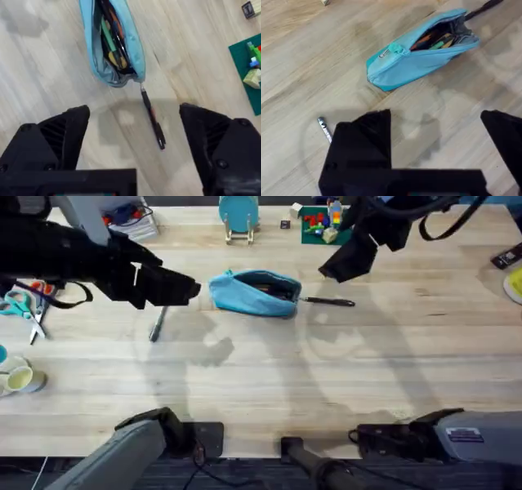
Along the camera's viewing axis, the surface at column 319, row 147 is 15.2 in out.
Taking depth into account, the surface at column 414, row 11 and the bag at column 421, row 52 are 6.4 in apart.
Of the bag at column 421, row 52 and the surface at column 414, row 11, the camera is closer to the bag at column 421, row 52.
The estimated depth of the surface at column 469, row 83 from the camera is 17.7 in.
The surface at column 262, row 76 has a depth from the camera of 15.3 in.
The surface at column 349, row 79 lies at roughly 16.2 in from the camera.
